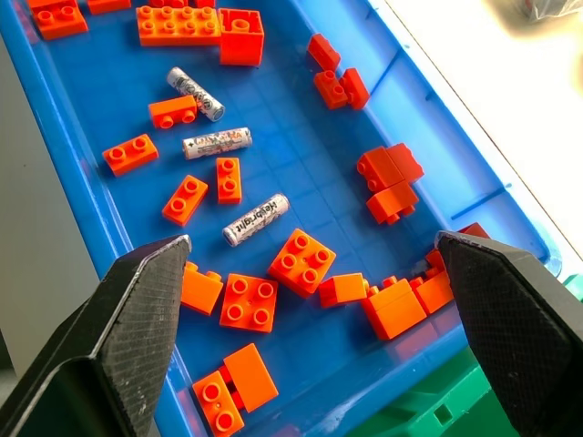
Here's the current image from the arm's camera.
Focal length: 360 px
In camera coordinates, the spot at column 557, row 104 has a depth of 34.0 centimeters.
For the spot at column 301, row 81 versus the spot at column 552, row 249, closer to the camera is the spot at column 552, row 249.
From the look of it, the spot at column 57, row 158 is 17.0 centimeters from the camera.
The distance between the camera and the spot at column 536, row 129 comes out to 32.4 centimeters.
